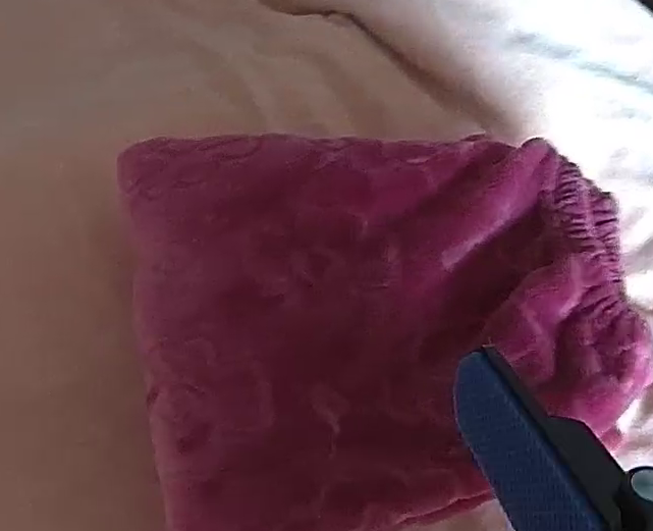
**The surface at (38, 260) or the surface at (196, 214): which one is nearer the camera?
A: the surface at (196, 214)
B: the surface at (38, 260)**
A

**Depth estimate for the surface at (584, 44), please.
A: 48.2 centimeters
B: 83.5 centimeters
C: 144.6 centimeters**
A

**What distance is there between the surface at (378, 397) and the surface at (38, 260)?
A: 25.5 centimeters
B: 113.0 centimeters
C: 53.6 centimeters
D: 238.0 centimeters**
A

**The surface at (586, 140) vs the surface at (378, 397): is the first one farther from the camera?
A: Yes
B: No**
A

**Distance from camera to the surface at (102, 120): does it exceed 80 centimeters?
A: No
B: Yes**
A

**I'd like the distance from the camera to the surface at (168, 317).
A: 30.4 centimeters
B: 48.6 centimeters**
A

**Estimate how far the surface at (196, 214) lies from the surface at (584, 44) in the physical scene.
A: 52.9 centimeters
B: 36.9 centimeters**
B

